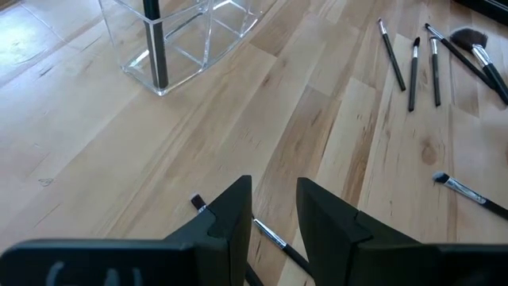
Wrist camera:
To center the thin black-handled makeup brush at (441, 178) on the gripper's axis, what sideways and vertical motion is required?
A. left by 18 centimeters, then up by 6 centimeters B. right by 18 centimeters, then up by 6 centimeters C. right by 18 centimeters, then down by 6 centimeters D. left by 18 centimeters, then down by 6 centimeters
C
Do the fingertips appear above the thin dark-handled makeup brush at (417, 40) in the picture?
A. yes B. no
B
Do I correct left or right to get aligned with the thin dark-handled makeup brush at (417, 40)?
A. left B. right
B
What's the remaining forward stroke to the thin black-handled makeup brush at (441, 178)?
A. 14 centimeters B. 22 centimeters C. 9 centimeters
A
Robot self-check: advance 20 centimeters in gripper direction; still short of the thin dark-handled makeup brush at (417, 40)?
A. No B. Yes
B
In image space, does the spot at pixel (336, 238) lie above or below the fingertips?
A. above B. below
B
